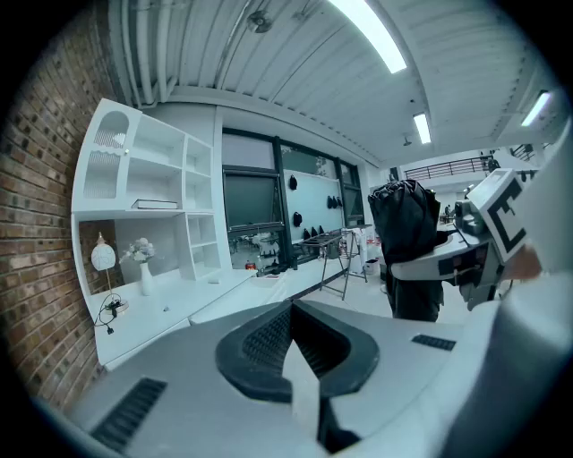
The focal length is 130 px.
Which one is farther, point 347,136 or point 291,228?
point 347,136

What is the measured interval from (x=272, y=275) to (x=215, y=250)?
0.93 meters

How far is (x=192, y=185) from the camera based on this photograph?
1.09 meters

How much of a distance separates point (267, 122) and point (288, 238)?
1790 millimetres

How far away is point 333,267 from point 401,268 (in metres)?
2.26

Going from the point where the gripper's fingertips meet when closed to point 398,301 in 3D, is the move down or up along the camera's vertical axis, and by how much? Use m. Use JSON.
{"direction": "down", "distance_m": 0.038}

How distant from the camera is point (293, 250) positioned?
6.939ft

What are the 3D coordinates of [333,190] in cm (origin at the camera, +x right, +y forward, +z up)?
(98.9, 285.4, 93.1)

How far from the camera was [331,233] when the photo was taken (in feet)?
6.84

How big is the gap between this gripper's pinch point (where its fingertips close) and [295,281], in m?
1.80

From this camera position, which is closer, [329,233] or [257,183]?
[257,183]

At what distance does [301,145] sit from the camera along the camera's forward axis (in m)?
2.36

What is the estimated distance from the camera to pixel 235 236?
5.389 feet

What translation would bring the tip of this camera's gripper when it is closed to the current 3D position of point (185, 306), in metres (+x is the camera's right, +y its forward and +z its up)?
(-0.487, 0.379, -0.294)

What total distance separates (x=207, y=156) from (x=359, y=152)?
3477mm

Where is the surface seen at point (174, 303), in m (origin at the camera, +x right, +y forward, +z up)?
(-0.573, 0.504, -0.360)

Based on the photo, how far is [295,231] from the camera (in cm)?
223.5

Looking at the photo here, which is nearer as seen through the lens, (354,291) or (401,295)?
(401,295)

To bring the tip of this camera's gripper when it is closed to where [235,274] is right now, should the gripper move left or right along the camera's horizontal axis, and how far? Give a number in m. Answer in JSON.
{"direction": "left", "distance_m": 0.402}

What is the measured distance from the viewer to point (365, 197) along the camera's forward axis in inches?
131.07

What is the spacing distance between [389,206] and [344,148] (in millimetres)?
3322

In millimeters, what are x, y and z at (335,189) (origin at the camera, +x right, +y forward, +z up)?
(1044, 2888, 965)

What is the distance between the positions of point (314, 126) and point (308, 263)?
2.46 meters

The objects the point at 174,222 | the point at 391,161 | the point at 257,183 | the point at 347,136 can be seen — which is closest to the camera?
the point at 174,222

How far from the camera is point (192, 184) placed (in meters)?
1.09

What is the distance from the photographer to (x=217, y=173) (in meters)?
1.27

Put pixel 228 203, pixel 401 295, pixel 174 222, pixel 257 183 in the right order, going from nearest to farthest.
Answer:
pixel 401 295 < pixel 174 222 < pixel 228 203 < pixel 257 183
